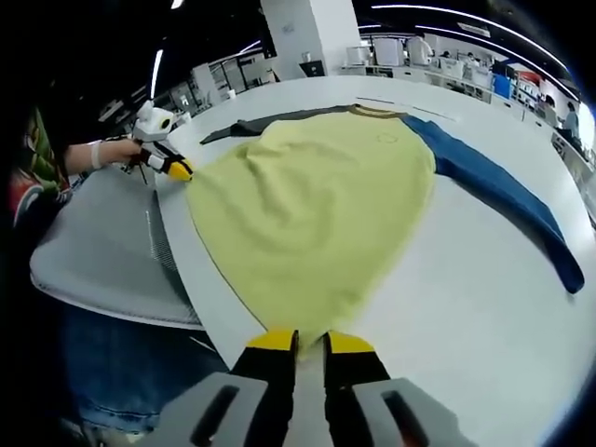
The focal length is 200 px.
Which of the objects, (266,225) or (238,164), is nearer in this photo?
(266,225)

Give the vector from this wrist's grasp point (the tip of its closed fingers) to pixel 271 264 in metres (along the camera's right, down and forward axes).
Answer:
(-0.042, -0.034, 0.031)

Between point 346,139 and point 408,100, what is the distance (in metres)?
0.357

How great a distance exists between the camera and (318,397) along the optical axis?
0.091m

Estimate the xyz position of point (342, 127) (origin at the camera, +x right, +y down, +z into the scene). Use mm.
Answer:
(59, -197, 304)

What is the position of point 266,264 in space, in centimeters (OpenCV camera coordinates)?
(-3.4, 2.2, 16.0)

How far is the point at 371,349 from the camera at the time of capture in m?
0.081

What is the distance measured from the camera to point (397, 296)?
0.396ft

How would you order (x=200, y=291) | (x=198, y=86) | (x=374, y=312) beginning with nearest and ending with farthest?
(x=374, y=312) < (x=200, y=291) < (x=198, y=86)

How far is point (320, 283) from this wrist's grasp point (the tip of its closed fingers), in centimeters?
2.6

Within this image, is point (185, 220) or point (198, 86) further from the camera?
point (198, 86)

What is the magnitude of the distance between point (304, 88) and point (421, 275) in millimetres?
951

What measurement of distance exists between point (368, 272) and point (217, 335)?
125 mm

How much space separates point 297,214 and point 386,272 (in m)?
0.098

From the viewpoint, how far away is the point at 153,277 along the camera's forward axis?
16.0cm

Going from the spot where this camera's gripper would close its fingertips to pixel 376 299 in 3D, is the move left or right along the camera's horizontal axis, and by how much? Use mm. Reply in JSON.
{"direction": "right", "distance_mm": 35}

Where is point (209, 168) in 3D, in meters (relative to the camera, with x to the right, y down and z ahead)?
(-0.188, -0.134, 0.322)

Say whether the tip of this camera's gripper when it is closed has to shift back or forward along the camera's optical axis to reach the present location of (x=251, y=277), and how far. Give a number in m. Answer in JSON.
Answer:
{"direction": "forward", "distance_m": 0.027}

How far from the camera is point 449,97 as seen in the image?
448mm

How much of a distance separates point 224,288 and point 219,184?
17.7cm

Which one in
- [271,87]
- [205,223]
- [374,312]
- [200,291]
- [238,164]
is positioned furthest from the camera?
[271,87]

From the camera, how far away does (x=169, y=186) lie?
34.1 cm

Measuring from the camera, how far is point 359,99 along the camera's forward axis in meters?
0.443

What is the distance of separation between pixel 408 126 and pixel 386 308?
31.6 cm

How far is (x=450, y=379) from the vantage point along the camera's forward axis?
0.075 m

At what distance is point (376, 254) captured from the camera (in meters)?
0.144

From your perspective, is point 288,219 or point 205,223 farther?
point 205,223
